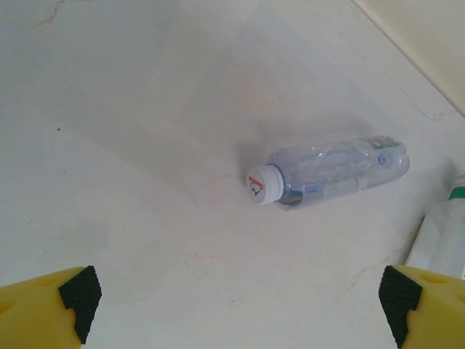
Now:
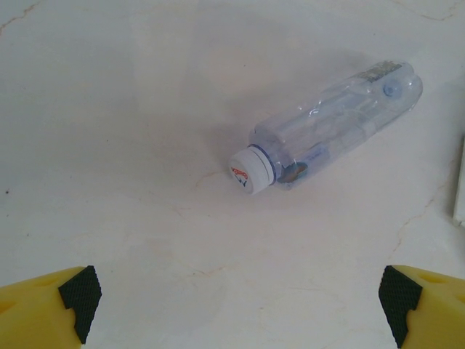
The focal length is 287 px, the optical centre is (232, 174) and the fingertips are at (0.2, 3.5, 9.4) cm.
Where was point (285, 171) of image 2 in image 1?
[290, 194]
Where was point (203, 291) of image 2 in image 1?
[191, 270]
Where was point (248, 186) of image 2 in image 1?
[259, 196]
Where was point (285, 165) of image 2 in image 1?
[293, 189]
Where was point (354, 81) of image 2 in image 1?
[360, 143]
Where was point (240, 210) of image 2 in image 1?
[242, 214]
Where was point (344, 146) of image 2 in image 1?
[338, 191]
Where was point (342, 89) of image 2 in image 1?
[350, 146]
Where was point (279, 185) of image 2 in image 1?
[280, 204]
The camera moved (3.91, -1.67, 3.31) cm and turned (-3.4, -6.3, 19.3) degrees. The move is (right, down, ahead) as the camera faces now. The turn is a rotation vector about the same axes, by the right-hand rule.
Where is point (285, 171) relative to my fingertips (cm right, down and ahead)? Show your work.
Same point in image 1: (290, 194)
Lens distortion: small
With the camera's turn undone = (290, 194) rotated by (3.4, 6.3, -19.3) degrees = (324, 151)
Shift in x = 324 - 285 = 39 px
Pixels from centre = 324 - 232 = 92 px
Depth = (focal length × move right - pixels from centre × move ahead) / shift = (287 × 3.91 - 92 × 3.31) / 39 = (1122.17 - 304.52) / 39 = 817.65 / 39 = 21.0 cm
Right of the camera = (x - centre x) × depth / focal length = (285 - 232) × 21.0 / 287 = 3.9 cm
Down from the camera = (y - centre y) × depth / focal length = (171 - 174) × 21.0 / 287 = -0.2 cm
Offset = (right, down, depth) - fingertips = (3.9, -0.2, 21.0) - (0.2, 3.5, 9.4) = (3.7, -3.7, 11.6) cm
Would the fingertips close on that exact spot? no
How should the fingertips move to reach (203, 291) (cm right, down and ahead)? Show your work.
Same point in image 1: (191, 270)
Lens distortion: small
With the camera's turn undone = (191, 270) rotated by (3.4, 6.3, -19.3) degrees = (253, 254)
Shift in x = 253 - 203 = 50 px
Pixels from centre = 253 - 232 = 21 px
Depth = (focal length × move right - pixels from centre × move ahead) / shift = (287 × 3.91 - 21 × 3.31) / 50 = (1122.17 - 69.51) / 50 = 1052.66 / 50 = 21.1 cm
Right of the camera = (x - centre x) × depth / focal length = (203 - 232) × 21.1 / 287 = -2.1 cm
Down from the camera = (y - centre y) × depth / focal length = (291 - 174) × 21.1 / 287 = 8.6 cm
Offset = (right, down, depth) - fingertips = (-2.1, 8.6, 21.1) - (0.2, 3.5, 9.4) = (-2.3, 5.1, 11.7) cm
Would the fingertips close on that exact spot? no
